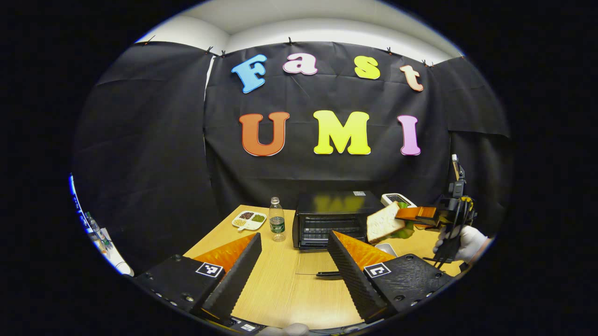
Q1. What distance is the point at (233, 245) from the camera at (inches)? Number only.
A1. 4.2

Q2. How far off is the oven at pixel (338, 205) from whoever took this picture (inches)? Number only.
A2. 18.8

Q3. Find the depth of the point at (306, 92). Use inches. Number only.
A3. 30.2

